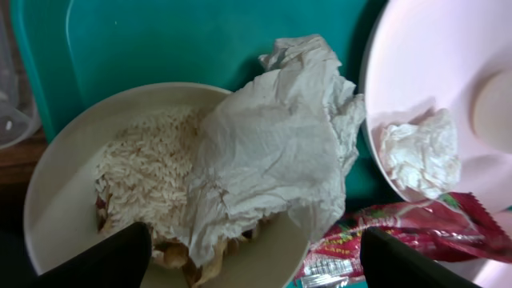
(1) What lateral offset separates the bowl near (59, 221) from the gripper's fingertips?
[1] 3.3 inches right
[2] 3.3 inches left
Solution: [2]
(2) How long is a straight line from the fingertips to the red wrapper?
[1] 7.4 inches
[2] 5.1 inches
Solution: [2]
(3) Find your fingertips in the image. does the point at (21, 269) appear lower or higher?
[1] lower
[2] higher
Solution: [1]
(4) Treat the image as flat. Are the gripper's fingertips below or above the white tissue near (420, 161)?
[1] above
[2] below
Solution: [2]
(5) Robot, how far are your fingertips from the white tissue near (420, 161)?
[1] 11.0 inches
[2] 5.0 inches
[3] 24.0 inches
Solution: [2]
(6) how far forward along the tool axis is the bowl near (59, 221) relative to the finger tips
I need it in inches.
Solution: 0.6 inches
